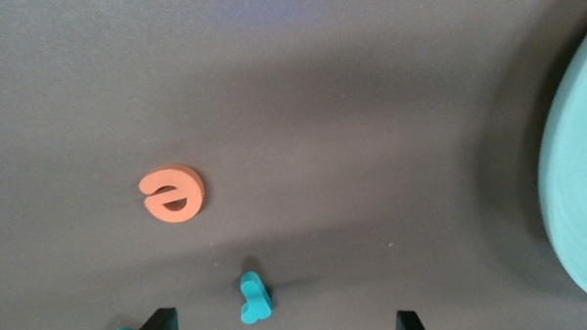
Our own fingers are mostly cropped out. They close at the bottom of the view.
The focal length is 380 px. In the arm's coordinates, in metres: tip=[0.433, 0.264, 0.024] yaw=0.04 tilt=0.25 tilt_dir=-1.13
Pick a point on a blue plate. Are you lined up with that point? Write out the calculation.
Blue plate: pixel (583, 145)
Where the gripper would land: (287, 275)
Error right in the picture: about 0.144 m
Error up in the picture: about 0.065 m
Picture right, in the arm's axes = (cos(yaw), sin(yaw)) = (cos(0.04), sin(0.04)) = (0.999, 0.040)
Picture up, in the arm's axes = (-sin(yaw), cos(yaw)) = (-0.040, 0.999)
Move = error right * picture right + error up * picture up = 0.144 * (0.999, 0.040) + 0.065 * (-0.040, 0.999) = (0.141, 0.071) m
Goal = tip + move = (0.433, 0.264) + (0.141, 0.071) = (0.574, 0.335) m
Length of the move = sqrt(0.141^2 + 0.071^2) = 0.158 m
Lined up (within 0.02 m)? 0.158 >= 0.02, so no
